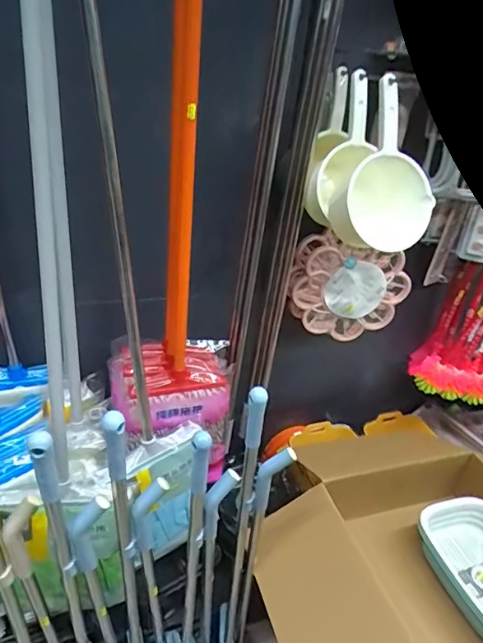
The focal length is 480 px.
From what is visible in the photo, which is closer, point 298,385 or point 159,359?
point 159,359

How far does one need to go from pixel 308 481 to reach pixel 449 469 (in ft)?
1.17

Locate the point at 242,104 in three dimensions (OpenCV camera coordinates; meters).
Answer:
(0.002, -0.402, 0.880)

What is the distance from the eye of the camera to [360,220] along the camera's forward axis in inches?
31.12

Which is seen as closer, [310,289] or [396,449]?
[310,289]

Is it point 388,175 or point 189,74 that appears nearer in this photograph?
point 189,74

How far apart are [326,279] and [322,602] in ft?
2.21

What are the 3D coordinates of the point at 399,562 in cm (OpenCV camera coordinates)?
(35.2, 53.6, 105.6)

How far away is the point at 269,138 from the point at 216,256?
321 millimetres

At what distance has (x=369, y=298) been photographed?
1.12 m

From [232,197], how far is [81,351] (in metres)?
0.49

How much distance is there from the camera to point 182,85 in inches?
29.12

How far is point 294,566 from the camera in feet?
3.27

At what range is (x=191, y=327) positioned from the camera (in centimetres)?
122.3

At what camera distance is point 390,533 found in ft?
3.73

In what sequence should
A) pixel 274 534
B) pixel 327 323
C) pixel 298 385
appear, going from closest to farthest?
pixel 274 534 → pixel 327 323 → pixel 298 385

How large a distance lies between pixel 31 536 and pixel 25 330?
584mm

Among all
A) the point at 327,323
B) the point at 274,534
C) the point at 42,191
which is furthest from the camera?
the point at 327,323

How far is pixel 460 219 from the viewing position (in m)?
1.21

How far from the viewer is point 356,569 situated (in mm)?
951

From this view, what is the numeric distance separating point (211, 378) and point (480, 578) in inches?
29.04

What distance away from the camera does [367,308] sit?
1141 millimetres

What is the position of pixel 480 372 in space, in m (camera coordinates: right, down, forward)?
(0.658, 0.139, 1.304)
